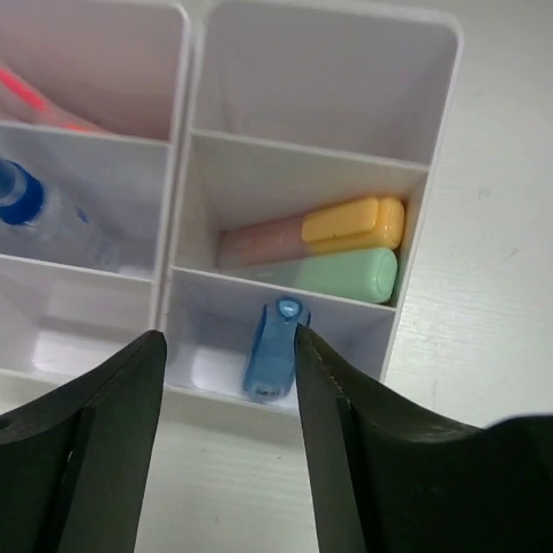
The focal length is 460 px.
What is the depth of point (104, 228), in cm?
27.3
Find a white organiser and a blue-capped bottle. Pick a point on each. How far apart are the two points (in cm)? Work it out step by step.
White organiser: pixel (318, 103), depth ≈ 20.0 cm
Blue-capped bottle: pixel (37, 210), depth ≈ 19.2 cm
Gap across the image ≈ 13.0 cm
Depth gap = 20.0 - 19.2 = 0.8 cm
Straight-line distance = √(gap across the image² + depth gap²) = √(13.0² + 0.8²) = 13.0 cm
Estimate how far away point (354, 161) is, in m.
0.17
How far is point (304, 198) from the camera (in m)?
0.20
